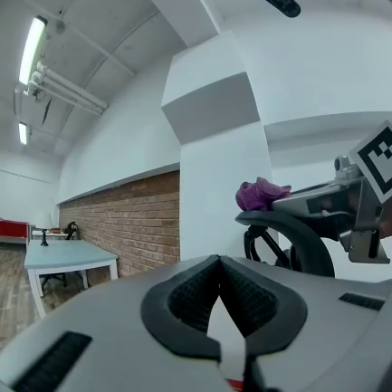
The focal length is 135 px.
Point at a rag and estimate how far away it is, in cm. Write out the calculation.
Pixel: (261, 192)
Edges: (236, 194), (290, 194)
Apparent size = 290 - 236 = 54 px
Actual size ≈ 7.8 cm
Depth = focal length * actual size / apparent size = 135 * 7.8 / 54 = 19.5 cm
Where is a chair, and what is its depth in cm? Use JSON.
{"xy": [292, 235], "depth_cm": 14.1}
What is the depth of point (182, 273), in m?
0.075
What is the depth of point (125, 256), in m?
1.009
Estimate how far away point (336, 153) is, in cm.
50.8
